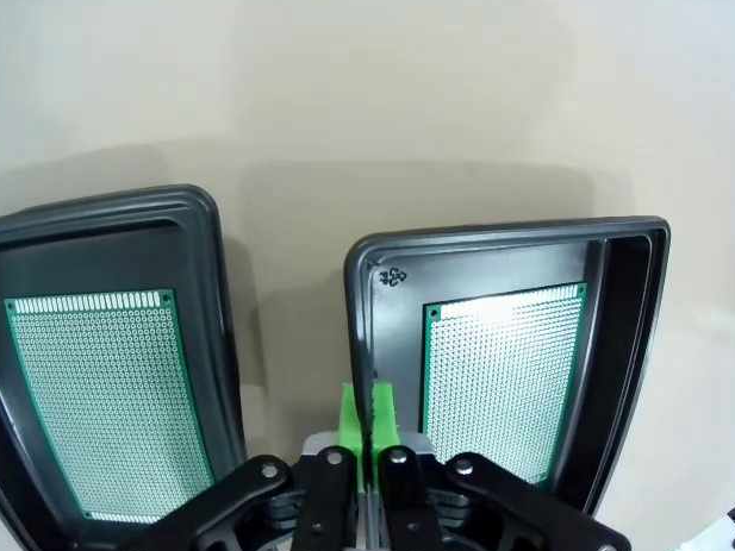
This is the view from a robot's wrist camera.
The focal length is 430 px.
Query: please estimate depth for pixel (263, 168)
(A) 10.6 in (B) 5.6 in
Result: B
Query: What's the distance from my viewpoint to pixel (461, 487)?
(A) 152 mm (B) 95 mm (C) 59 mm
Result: B
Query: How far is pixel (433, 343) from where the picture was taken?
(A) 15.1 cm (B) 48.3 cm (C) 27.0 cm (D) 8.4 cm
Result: A
